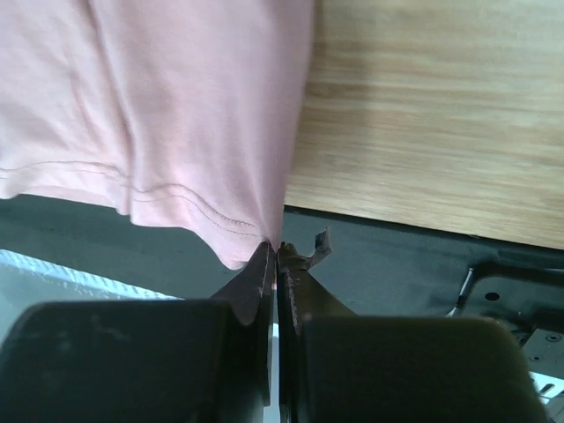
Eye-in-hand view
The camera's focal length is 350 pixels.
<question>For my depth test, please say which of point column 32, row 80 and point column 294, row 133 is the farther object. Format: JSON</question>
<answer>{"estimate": "point column 32, row 80"}</answer>
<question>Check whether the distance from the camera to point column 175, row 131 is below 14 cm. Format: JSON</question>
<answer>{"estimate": false}</answer>
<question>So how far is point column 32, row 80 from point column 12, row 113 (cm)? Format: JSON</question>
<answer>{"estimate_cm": 3.1}</answer>
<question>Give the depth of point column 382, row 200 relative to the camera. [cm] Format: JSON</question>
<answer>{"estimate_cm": 16.9}</answer>
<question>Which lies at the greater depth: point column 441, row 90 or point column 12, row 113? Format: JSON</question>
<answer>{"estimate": "point column 12, row 113"}</answer>
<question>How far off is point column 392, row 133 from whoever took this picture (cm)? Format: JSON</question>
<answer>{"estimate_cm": 14.7}</answer>
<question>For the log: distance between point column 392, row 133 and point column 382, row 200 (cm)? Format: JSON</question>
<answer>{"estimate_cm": 3.6}</answer>
